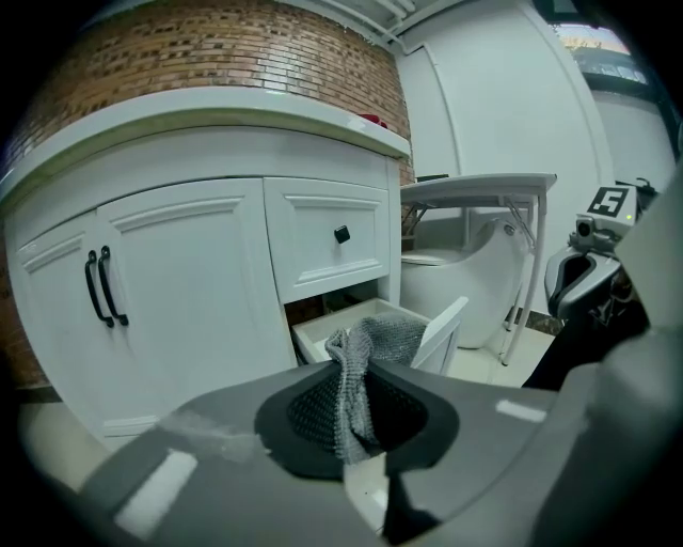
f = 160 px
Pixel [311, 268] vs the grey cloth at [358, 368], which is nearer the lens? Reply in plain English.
Of pixel [311, 268] and the grey cloth at [358, 368], nearest the camera position is the grey cloth at [358, 368].

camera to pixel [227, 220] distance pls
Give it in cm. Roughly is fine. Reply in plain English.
The estimated depth of pixel [227, 220] from the camera is 21 cm.

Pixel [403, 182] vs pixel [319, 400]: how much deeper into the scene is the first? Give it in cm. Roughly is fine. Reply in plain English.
Along the optical axis, pixel [403, 182] lies beyond pixel [319, 400] by 104 cm.

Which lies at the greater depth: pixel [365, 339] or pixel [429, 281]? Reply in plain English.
Of pixel [365, 339] and pixel [429, 281], the more distant from the viewpoint is pixel [429, 281].

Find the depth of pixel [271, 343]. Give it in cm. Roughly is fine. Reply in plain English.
Pixel [271, 343] is at a depth of 29 cm.

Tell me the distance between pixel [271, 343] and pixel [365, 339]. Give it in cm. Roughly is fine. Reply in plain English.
The real-world distance between pixel [271, 343] and pixel [365, 339] is approximately 25 cm.

